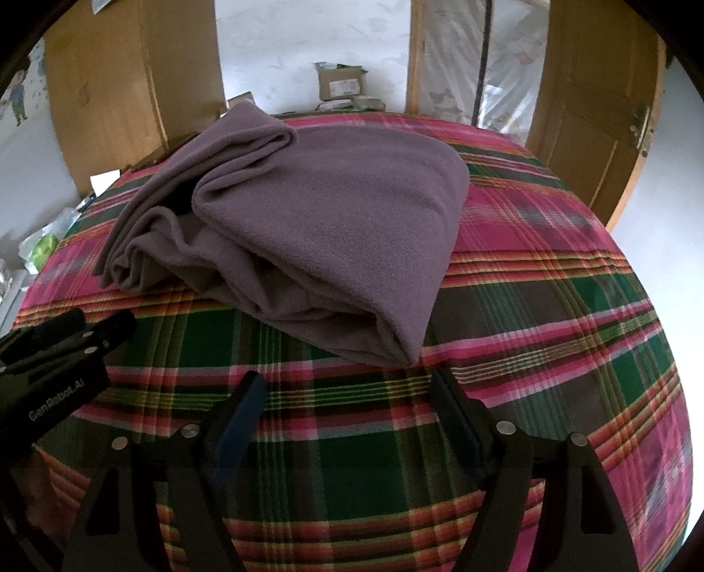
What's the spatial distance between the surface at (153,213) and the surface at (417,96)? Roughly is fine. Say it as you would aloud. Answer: one hundred thirty-seven centimetres
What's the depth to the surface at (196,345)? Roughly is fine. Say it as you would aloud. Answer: thirteen centimetres
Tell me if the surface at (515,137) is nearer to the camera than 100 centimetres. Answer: no
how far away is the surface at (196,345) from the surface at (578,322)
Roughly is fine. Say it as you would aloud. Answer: twenty-five centimetres
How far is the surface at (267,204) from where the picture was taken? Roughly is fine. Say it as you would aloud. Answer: eleven centimetres
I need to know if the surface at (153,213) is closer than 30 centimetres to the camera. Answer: yes
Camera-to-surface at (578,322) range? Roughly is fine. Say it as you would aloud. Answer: fourteen centimetres
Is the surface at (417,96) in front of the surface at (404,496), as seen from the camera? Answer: no
